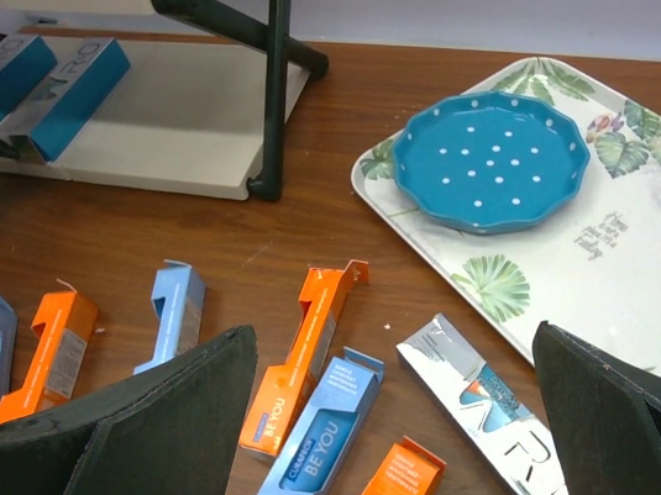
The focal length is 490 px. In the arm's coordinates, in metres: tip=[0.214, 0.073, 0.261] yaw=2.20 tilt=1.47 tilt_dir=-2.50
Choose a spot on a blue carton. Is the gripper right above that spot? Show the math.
Blue carton: pixel (295, 488)
Where the gripper would land: (428, 480)
Gap right in the image ≈ -0.093 m
Gap up in the image ≈ -0.003 m
Image right, in the arm's axes = (cos(yaw), sin(yaw)) = (cos(2.20), sin(2.20)) = (-0.589, 0.808)
Image up, in the arm's axes = (-sin(yaw), cos(yaw)) = (-0.808, -0.589)
Move = gap right * image right + gap up * image up = -0.093 * (-0.589, 0.808) + (-0.003) * (-0.808, -0.589) = (0.057, -0.073) m
Goal = tip + move = (0.214, 0.073) + (0.057, -0.073) = (0.271, 0.000) m
Distance to move = sqrt(0.057^2 + (-0.073)^2) = 0.093 m
Lined up (within 0.02 m)? 0.093 >= 0.02, so no
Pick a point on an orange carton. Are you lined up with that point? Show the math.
Orange carton: pixel (287, 385)
Where the gripper would land: (428, 480)
Gap right in the image ≈ -0.105 m
Gap up in the image ≈ 0.069 m
Image right, in the arm's axes = (cos(yaw), sin(yaw)) = (cos(2.20), sin(2.20)) = (-0.589, 0.808)
Image up, in the arm's axes = (-sin(yaw), cos(yaw)) = (-0.808, -0.589)
Move = gap right * image right + gap up * image up = -0.105 * (-0.589, 0.808) + 0.069 * (-0.808, -0.589) = (0.006, -0.125) m
Goal = tip + move = (0.214, 0.073) + (0.006, -0.125) = (0.220, -0.052) m
Distance to move = sqrt(0.006^2 + (-0.125)^2) = 0.125 m
Lined up (within 0.02 m)? 0.125 >= 0.02, so no
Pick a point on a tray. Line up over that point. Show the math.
Tray: pixel (648, 268)
Where the gripper would land: (428, 480)
Gap right in the image ≈ 0.201 m
Gap up in the image ≈ 0.179 m
Image right, in the arm's axes = (cos(yaw), sin(yaw)) = (cos(2.20), sin(2.20)) = (-0.589, 0.808)
Image up, in the arm's axes = (-sin(yaw), cos(yaw)) = (-0.808, -0.589)
Move = gap right * image right + gap up * image up = 0.201 * (-0.589, 0.808) + 0.179 * (-0.808, -0.589) = (-0.263, 0.057) m
Goal = tip + move = (0.214, 0.073) + (-0.263, 0.057) = (-0.049, 0.130) m
Distance to move = sqrt((-0.263)^2 + 0.057^2) = 0.269 m
Lined up before moving (within 0.02 m)? 0.269 >= 0.02, so no
